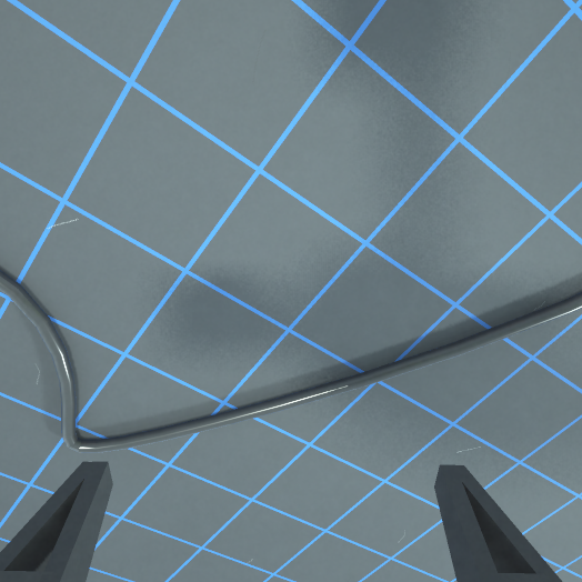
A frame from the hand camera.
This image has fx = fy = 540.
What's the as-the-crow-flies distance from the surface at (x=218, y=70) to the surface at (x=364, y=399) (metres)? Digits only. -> 0.141
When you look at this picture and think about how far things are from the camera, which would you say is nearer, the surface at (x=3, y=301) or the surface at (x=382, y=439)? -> surface at (x=3, y=301)
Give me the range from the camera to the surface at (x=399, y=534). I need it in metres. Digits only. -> 0.282
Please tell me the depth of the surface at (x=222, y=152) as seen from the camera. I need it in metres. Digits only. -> 0.171
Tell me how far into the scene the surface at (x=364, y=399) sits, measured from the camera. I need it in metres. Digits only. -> 0.230
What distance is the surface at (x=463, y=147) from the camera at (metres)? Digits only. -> 0.174
